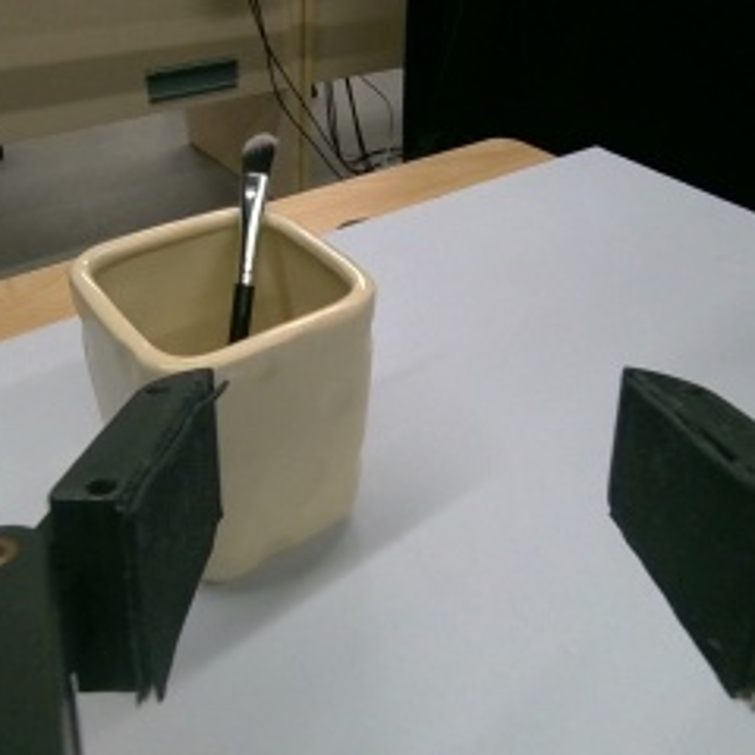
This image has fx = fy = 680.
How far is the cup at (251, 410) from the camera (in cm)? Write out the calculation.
True size ~ 12.5 cm
Edges: (203, 215), (286, 548)
Apparent size = sqrt((286 - 203)**2 + (548 - 215)**2) = 343 px
Distance = focal length * true size / apparent size = 680 * 12.5 / 343 = 24.8 cm
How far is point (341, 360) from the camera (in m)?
0.21
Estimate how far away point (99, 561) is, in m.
0.07
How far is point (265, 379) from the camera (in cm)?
19.5
